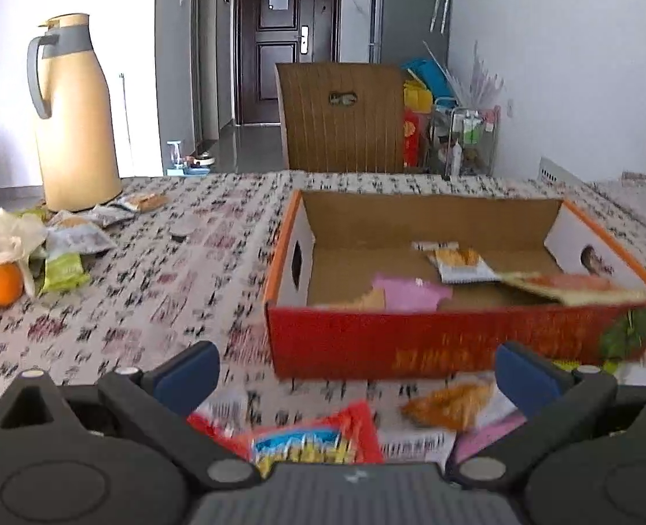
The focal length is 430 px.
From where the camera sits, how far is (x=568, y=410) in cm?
7.2

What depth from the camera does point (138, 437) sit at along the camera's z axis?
0.242ft

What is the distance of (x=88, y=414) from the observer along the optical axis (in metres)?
0.084

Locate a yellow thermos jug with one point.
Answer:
(73, 118)

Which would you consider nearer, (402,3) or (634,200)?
(634,200)

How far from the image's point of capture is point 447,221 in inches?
19.10

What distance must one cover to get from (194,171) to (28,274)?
251.7 cm

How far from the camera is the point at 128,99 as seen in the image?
2.487 metres

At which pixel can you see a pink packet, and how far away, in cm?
(409,292), 37.7 cm

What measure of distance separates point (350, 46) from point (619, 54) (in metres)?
3.790

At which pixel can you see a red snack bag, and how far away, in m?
(307, 437), 0.219 m

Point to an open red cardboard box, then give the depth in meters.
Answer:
[458,342], 0.289 meters

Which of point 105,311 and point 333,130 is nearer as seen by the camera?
point 105,311

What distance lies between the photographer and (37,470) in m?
0.052

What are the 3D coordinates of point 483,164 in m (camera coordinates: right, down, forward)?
(0.830, -0.510, 2.107)

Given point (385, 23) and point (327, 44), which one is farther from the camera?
point (327, 44)

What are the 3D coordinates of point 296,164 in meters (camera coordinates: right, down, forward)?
(-0.078, -0.280, 1.225)

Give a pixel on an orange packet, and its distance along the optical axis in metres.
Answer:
(450, 406), 0.266 metres

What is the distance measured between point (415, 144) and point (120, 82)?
1925mm

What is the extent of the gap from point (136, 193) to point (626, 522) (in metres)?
0.741

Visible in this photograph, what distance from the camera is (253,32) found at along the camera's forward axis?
4.204 m

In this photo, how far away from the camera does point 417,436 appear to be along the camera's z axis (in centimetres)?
24.2
